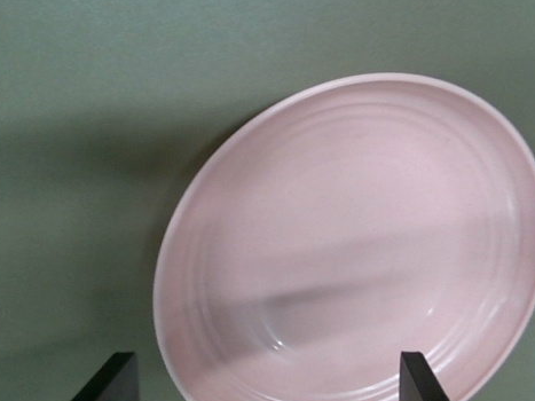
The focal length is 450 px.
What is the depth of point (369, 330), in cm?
23.8
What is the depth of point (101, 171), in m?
0.184
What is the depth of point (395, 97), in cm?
19.4
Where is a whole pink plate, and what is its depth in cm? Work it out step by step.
Pixel: (367, 226)
Endpoints: (172, 376), (530, 151)
Size in pixels = sqrt((530 - 172)^2 + (376 - 151)^2) = 423 px
Actual size ≈ 19.2 cm
Distance from the camera = focal length * actual size / size in pixels = 450 * 19.2 / 423 = 20.4 cm
